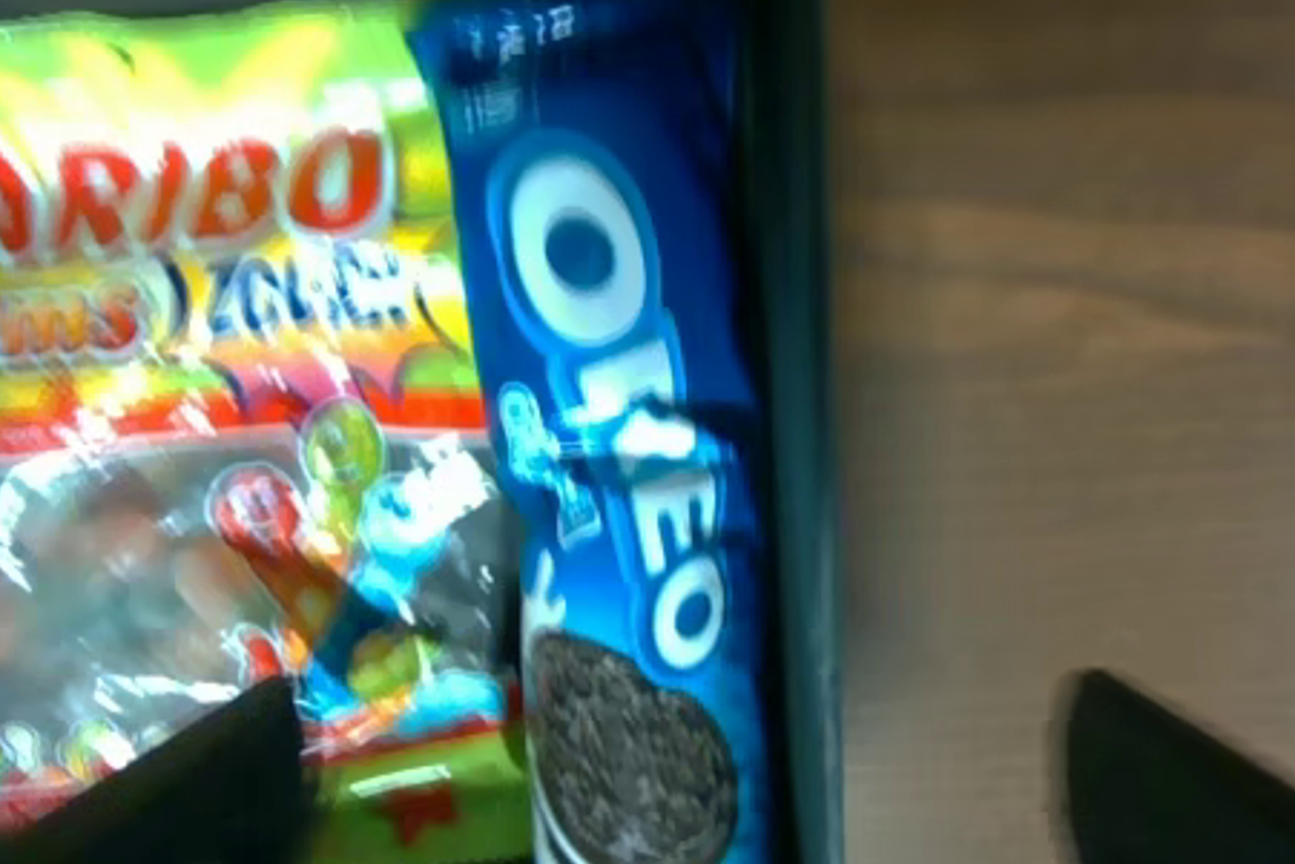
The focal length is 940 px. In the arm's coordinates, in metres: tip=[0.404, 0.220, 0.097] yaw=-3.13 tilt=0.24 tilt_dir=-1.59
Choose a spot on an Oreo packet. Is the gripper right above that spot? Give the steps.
Oreo packet: at (610, 555)
Going straight down, the gripper lands at: (671, 556)
Offset right in the picture ≈ -0.010 m
Offset up in the picture ≈ 0.000 m
Picture right, in the arm's axes = (cos(yaw), sin(yaw)) = (cos(-3.13), sin(-3.13)) = (-1.000, -0.012)
Picture up, in the arm's axes = (-sin(yaw), cos(yaw)) = (0.012, -1.000)
Move = offset right × picture right + offset up × picture up = -0.010 × (-1.000, -0.012) + 0.000 × (0.012, -1.000) = (0.010, 0.000) m
Target = tip + move = (0.404, 0.220) + (0.010, 0.000) = (0.414, 0.220) m
Length of the move = √(0.010² + 0.000²) = 0.010 m
Lined up (within 0.02 m)? 0.010 < 0.02, so yes
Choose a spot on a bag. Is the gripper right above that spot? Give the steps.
Bag: at (104, 411)
Going straight down, the gripper lands at: (671, 556)
Offset right in the picture ≈ -0.105 m
Offset up in the picture ≈ 0.019 m
Picture right, in the arm's axes = (cos(yaw), sin(yaw)) = (cos(-3.13), sin(-3.13)) = (-1.000, -0.012)
Picture up, in the arm's axes = (-sin(yaw), cos(yaw)) = (0.012, -1.000)
Move = offset right × picture right + offset up × picture up = -0.105 × (-1.000, -0.012) + 0.019 × (0.012, -1.000) = (0.105, -0.018) m
Target = tip + move = (0.404, 0.220) + (0.105, -0.018) = (0.509, 0.202) m
Length of the move = √(0.105² + (-0.018)²) = 0.107 m
Lined up (within 0.02 m)? 0.107 ≥ 0.02, so no
